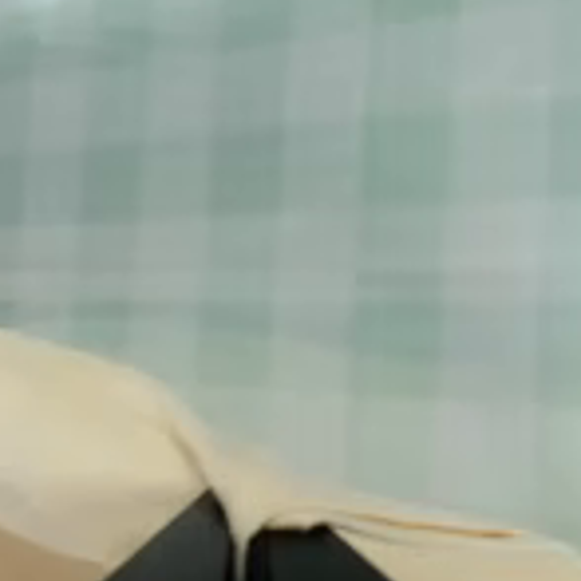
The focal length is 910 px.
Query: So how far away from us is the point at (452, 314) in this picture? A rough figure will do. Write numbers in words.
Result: three hundred ninety-two millimetres
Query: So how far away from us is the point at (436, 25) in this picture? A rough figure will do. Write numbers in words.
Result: four hundred twelve millimetres
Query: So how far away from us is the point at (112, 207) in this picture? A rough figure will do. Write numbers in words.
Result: four hundred seventy-nine millimetres
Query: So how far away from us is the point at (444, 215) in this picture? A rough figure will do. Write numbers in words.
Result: three hundred ninety-eight millimetres
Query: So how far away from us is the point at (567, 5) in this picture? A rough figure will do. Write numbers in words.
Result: three hundred eighty-eight millimetres
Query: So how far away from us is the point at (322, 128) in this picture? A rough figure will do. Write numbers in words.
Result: four hundred thirty millimetres
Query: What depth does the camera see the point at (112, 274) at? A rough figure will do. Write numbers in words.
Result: four hundred seventy-four millimetres
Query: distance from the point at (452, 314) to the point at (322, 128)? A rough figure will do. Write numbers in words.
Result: one hundred nine millimetres
